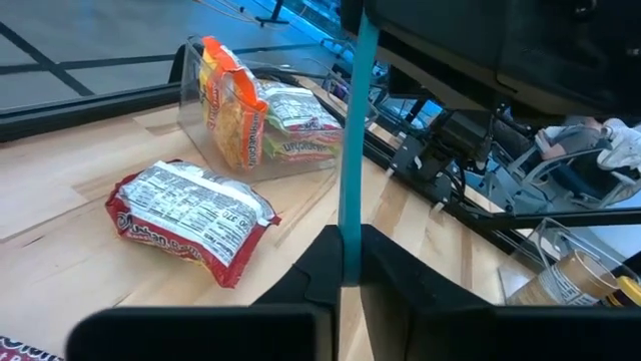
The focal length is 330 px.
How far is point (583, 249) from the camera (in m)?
0.447
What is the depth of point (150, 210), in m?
0.256
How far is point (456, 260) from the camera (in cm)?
48.7
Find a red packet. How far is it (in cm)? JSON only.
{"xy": [190, 221], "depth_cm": 25.3}
